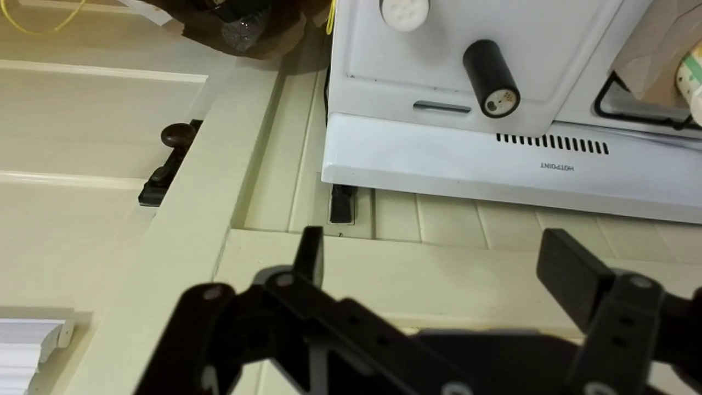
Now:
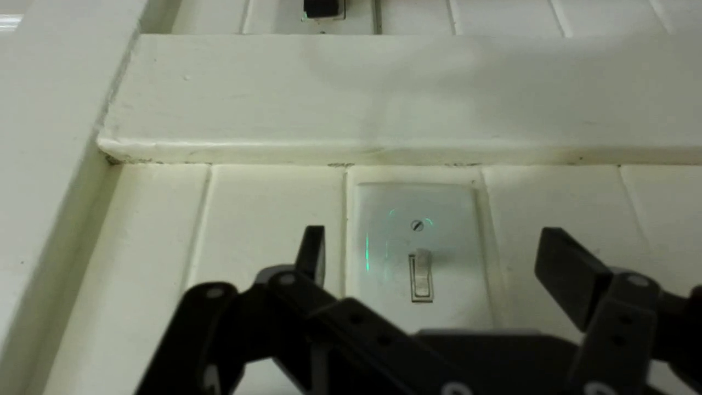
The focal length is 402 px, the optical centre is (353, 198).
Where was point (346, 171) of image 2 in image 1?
hidden
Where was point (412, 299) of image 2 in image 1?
out of view
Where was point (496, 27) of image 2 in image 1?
[446, 237]
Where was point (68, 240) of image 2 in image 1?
hidden
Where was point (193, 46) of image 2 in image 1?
[263, 241]
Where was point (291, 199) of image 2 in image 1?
hidden
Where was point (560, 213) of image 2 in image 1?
hidden
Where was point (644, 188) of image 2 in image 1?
hidden
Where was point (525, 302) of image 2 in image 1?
out of view
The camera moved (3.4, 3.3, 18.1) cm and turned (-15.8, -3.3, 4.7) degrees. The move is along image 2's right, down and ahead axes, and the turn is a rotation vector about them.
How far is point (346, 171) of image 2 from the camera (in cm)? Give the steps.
Match in image 1: hidden, so can't triangulate
Estimated depth ≈ 24.7 cm
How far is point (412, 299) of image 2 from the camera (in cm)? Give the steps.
Match in image 1: out of view, so can't triangulate
Estimated depth ≈ 20.4 cm
